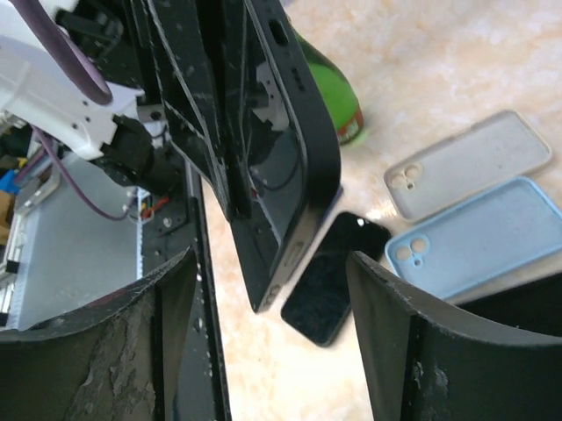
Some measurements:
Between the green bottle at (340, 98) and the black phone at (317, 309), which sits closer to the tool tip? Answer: black phone
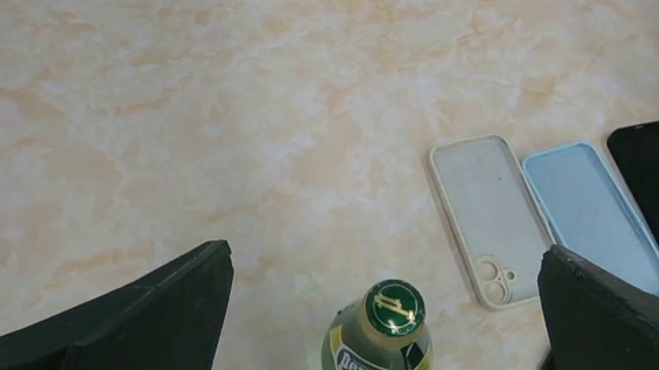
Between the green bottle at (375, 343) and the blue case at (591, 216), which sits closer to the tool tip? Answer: green bottle
